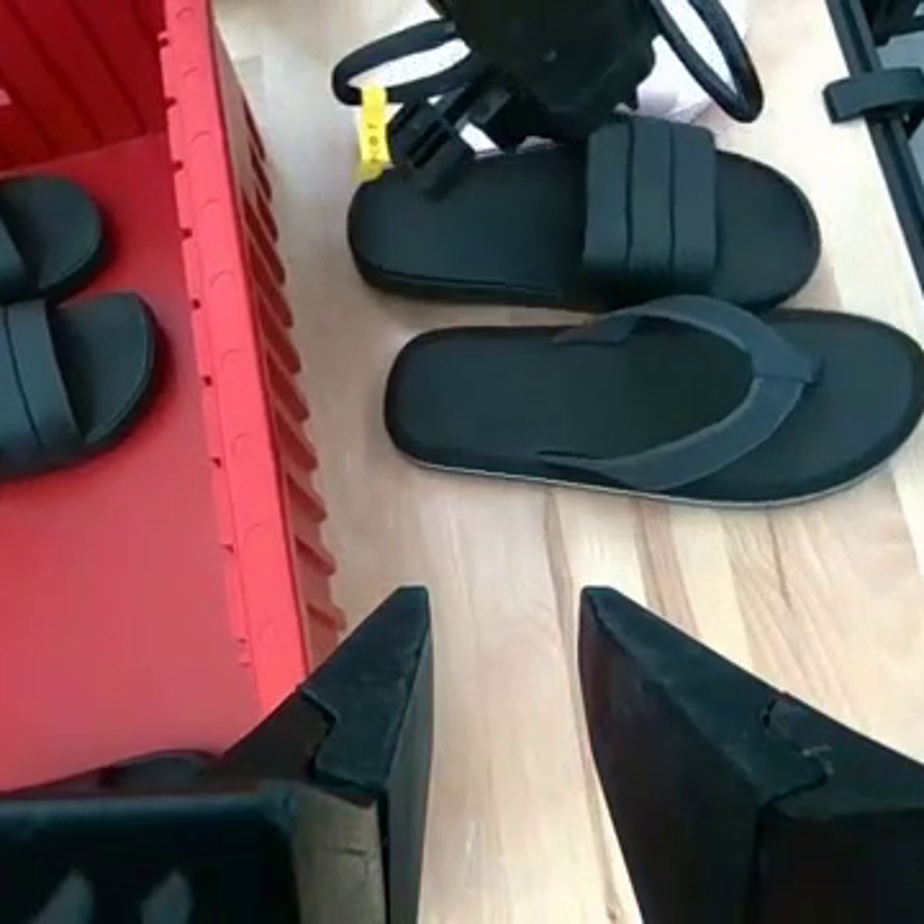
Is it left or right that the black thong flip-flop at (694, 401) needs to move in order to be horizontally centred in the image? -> left
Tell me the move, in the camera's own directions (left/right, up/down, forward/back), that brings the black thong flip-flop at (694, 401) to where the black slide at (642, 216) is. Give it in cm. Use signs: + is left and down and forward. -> [2.3, -10.2, 1.6]
